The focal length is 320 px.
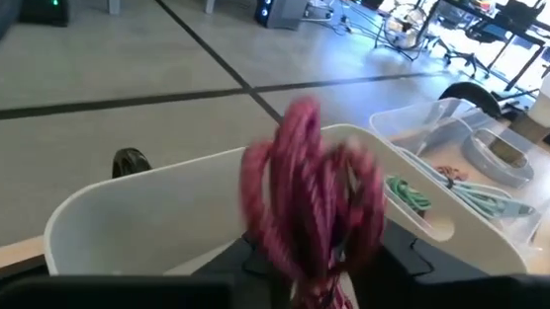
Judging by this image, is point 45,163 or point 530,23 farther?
point 530,23

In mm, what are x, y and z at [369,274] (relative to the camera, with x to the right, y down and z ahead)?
(23, 30, 77)

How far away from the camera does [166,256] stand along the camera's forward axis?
159 mm

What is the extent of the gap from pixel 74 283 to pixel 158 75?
2.205 meters

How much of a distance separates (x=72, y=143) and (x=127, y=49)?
3.401 ft

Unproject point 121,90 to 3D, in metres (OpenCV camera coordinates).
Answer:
(-0.853, -0.358, 1.823)

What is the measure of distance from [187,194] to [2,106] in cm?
179.0

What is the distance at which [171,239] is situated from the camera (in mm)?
153

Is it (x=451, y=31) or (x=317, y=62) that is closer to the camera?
(x=317, y=62)

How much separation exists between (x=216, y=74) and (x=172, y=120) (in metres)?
0.683

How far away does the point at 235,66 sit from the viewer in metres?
2.478

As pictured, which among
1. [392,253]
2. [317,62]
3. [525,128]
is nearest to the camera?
[392,253]

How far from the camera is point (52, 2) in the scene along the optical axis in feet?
6.957

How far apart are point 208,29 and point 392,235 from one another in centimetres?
312.0

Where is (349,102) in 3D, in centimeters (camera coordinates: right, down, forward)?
(60.7, -42.3, 256.8)

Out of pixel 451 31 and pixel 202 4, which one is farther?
pixel 451 31

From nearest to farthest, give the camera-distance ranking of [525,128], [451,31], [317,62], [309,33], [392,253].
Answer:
[392,253] → [525,128] → [317,62] → [309,33] → [451,31]

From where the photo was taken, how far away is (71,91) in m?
1.693

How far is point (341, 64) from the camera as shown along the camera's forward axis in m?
3.215

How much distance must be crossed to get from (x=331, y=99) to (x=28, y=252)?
2471 mm

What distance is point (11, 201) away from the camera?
1.136m

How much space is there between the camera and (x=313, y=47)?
3375mm

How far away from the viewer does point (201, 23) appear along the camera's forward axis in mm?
2990
